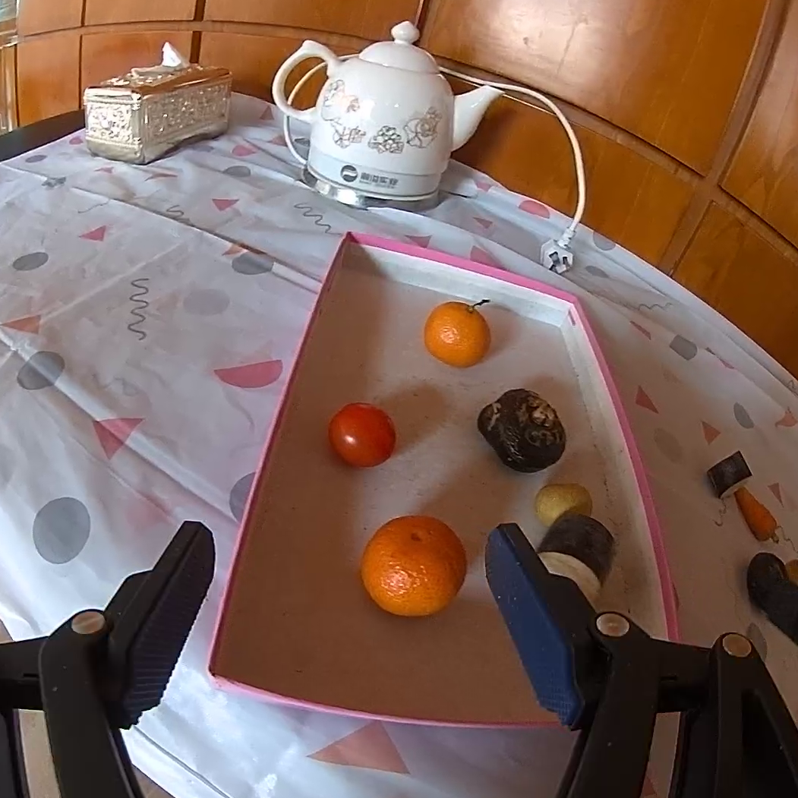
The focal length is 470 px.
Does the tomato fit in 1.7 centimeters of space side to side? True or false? False
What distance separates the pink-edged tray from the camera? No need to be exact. About 16 centimeters
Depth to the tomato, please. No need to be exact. About 20 centimeters
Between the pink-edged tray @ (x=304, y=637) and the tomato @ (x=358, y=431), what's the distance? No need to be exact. About 9 centimeters
